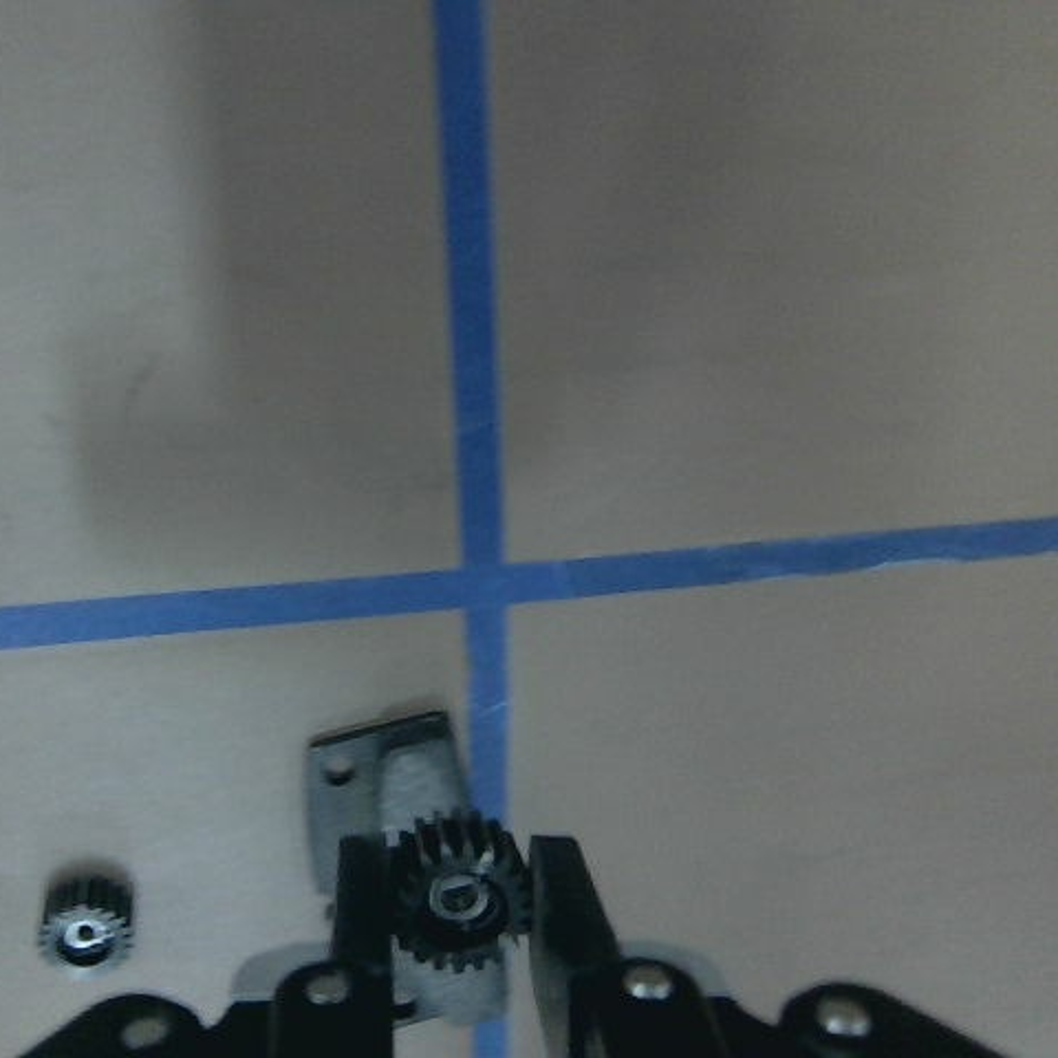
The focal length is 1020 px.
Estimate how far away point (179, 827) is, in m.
0.232
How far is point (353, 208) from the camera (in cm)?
19.4
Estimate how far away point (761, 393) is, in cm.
22.1
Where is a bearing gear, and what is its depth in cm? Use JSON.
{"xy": [457, 869], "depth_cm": 14.5}
